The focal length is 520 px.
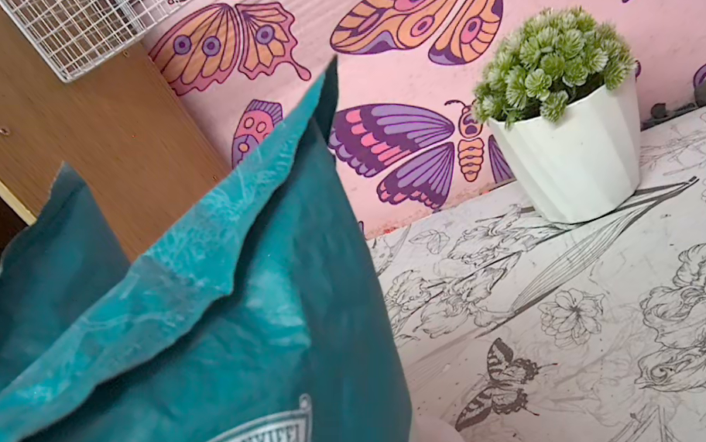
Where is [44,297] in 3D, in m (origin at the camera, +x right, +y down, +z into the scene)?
(-0.111, 0.027, 0.201)

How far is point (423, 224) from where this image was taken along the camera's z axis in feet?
2.179

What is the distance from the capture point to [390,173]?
697mm

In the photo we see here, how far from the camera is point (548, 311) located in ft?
1.423

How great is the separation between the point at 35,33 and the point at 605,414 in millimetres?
540

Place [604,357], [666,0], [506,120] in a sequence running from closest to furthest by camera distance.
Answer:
[604,357], [506,120], [666,0]

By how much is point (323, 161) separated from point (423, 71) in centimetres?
50.8

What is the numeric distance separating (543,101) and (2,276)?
384 millimetres

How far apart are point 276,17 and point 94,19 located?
7.09 inches

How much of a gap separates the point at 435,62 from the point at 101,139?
0.357 metres

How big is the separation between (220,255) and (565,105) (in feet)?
1.240

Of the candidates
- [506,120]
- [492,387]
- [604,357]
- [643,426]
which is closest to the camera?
[643,426]

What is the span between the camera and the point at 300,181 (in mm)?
142

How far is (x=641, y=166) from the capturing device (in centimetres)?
52.2

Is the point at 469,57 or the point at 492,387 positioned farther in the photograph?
the point at 469,57

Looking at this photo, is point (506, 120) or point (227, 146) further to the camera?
point (227, 146)

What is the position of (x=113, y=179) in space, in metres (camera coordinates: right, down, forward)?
(-0.218, -0.032, 0.514)

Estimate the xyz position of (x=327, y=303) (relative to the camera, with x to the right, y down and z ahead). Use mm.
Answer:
(-6, 20, 132)

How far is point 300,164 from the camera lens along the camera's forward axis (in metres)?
0.145

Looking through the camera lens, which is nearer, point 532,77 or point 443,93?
point 532,77

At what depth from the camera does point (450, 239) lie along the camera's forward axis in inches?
23.82

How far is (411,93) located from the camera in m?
0.642

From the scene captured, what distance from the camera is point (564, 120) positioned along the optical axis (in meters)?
0.434
